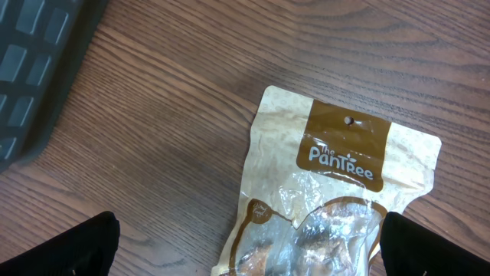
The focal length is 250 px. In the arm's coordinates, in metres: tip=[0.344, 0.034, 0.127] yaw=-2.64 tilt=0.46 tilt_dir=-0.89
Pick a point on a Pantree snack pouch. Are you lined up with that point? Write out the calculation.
Pantree snack pouch: pixel (339, 167)
Where the gripper would land: (256, 177)
Offset right in the image ≈ 0.067 m
Offset up in the image ≈ 0.011 m
Image right, in the arm's axes = (cos(yaw), sin(yaw)) = (cos(-2.64), sin(-2.64)) = (-0.877, -0.481)
Image up, in the arm's axes = (-sin(yaw), cos(yaw)) = (0.481, -0.877)
Move = offset right × image right + offset up × image up = 0.067 × (-0.877, -0.481) + 0.011 × (0.481, -0.877) = (-0.053, -0.042) m
Goal = tip + move = (0.344, 0.034) + (-0.053, -0.042) = (0.291, -0.008) m
Distance to move = √((-0.053)² + (-0.042)²) = 0.068 m
Lined up (within 0.02 m)? 0.068 ≥ 0.02, so no
